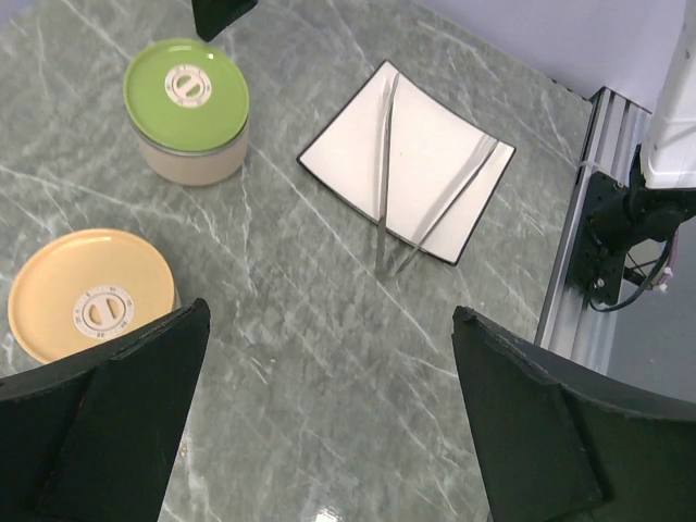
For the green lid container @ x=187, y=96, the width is 11 centimetres.
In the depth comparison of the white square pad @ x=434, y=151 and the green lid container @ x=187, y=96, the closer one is the green lid container.
